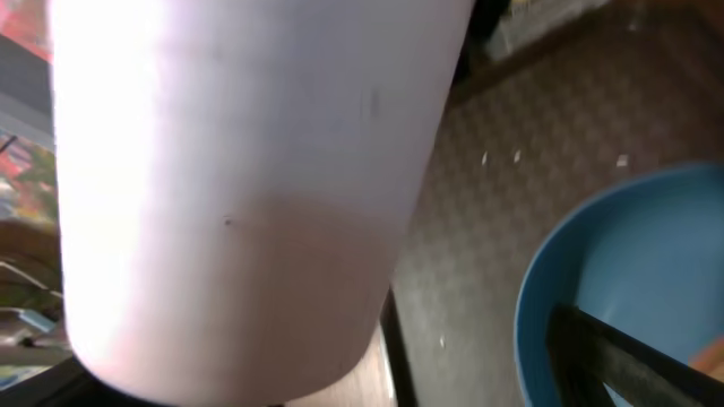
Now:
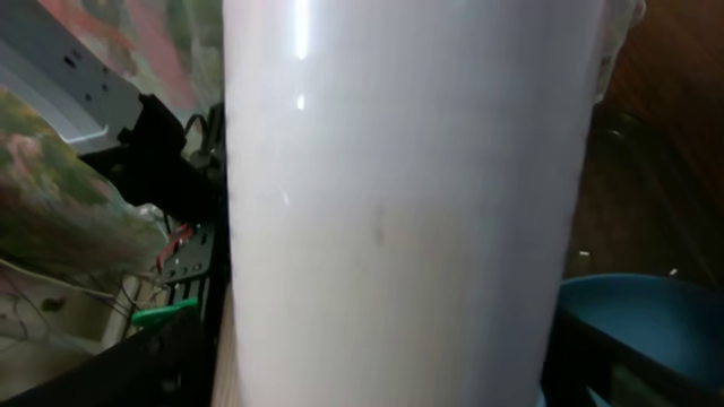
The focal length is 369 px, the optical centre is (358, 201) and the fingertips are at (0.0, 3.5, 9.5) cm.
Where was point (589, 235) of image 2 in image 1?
[624, 140]
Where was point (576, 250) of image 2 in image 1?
[612, 159]
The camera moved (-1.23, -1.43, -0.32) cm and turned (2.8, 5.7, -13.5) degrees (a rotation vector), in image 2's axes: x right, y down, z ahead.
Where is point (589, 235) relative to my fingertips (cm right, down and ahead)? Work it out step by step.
Same point in image 1: (624, 140)
Lens distortion: small
With the camera's turn undone = (624, 140) rotated by (-2.8, -5.7, 13.5) degrees = (576, 217)
Disparity in y = 217 − 235 = -18 px
Pixels from centre = 217 − 201 = 16 px
Depth = (focal length × move down − pixels from centre × move ahead) ÷ disparity = (369 × (-1.43) − 16 × (-0.32)) ÷ (-18) = (-527.67 − (-5.12)) ÷ (-18) = -522.55 ÷ (-18) = 29.0 cm
Right of the camera ≈ 18.4 cm
Down from the camera ≈ 2.7 cm
Offset = (right, down, depth) − fingertips = (18.4, 2.7, 29.0) − (0.0, 3.5, 9.5) = (18.4, -0.8, 19.5) cm
Between the fingers? no
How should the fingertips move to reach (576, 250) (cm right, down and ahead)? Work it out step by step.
Same point in image 1: (612, 159)
Lens distortion: small
With the camera's turn undone = (612, 159) rotated by (-2.8, -5.7, 13.5) degrees = (562, 232)
Disparity in y = 232 − 250 = -18 px
Pixels from centre = 232 − 201 = 31 px
Depth = (focal length × move down − pixels from centre × move ahead) ÷ disparity = (369 × (-1.43) − 31 × (-0.32)) ÷ (-18) = (-527.67 − (-9.92)) ÷ (-18) = -517.75 ÷ (-18) = 28.8 cm
Right of the camera ≈ 17.2 cm
Down from the camera ≈ 3.9 cm
Offset = (right, down, depth) − fingertips = (17.2, 3.9, 28.8) − (0.0, 3.5, 9.5) = (17.2, 0.4, 19.3) cm
Between the fingers? no
